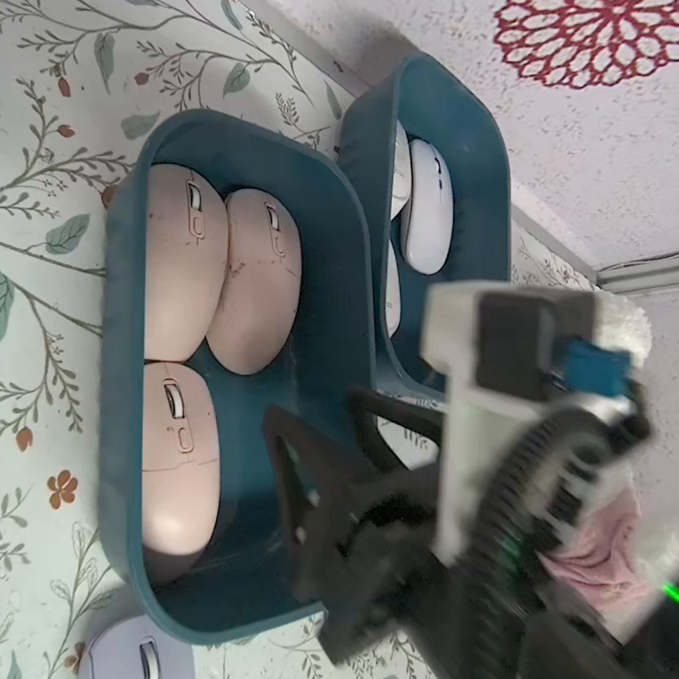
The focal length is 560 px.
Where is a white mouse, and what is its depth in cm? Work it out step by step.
Location: (427, 222)
Endpoints: (421, 272), (435, 150)
Size in the image = sqrt((435 - 421)^2 + (272 - 150)^2) = 123 px
True size ≈ 10.7 cm
Distance = focal length * true size / size in the image = 560 * 10.7 / 123 = 48.7 cm
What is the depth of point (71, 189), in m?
0.308
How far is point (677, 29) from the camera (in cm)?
43.2
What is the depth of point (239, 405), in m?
0.363
